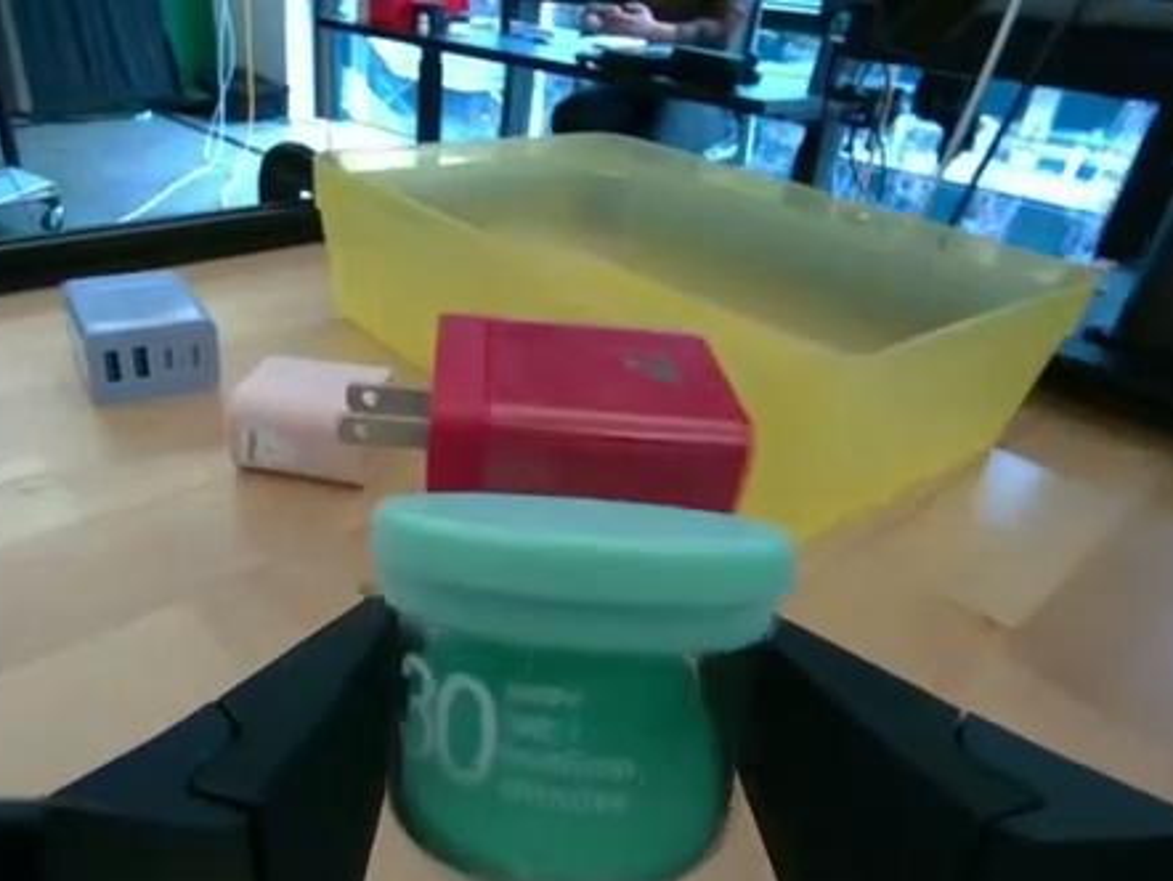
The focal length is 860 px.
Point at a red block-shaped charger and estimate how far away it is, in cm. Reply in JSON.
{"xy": [590, 412], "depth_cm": 14.8}
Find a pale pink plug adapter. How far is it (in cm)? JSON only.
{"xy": [317, 420], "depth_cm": 25.8}
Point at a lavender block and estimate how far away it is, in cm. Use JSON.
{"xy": [141, 335], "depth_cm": 29.8}
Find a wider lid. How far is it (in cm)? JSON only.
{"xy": [582, 574], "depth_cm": 7.6}
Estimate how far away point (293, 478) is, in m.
0.272
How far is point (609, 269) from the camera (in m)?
0.473
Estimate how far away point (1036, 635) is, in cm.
23.4
